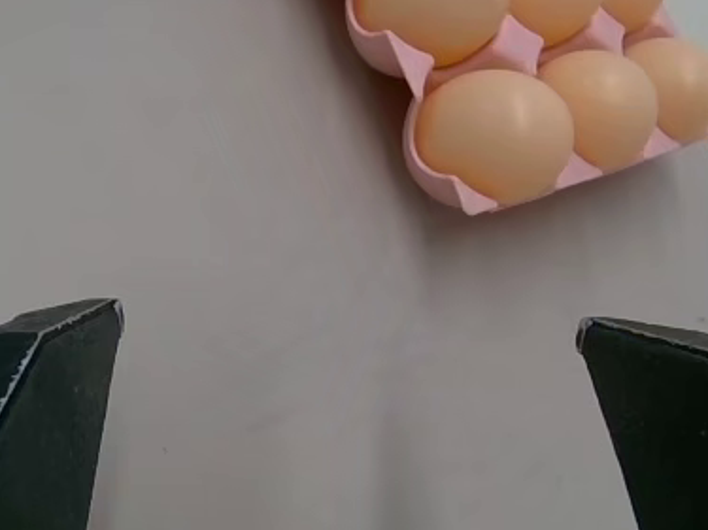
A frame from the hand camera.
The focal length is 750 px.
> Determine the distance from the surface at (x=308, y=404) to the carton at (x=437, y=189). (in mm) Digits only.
75
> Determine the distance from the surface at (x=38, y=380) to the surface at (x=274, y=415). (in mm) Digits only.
115
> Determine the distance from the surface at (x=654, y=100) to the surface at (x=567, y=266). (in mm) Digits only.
58
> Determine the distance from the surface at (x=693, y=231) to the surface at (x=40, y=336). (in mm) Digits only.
275
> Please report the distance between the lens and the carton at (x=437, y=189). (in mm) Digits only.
220
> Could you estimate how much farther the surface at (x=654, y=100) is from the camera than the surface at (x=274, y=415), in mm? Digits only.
59
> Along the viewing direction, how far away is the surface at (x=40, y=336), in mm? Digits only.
72
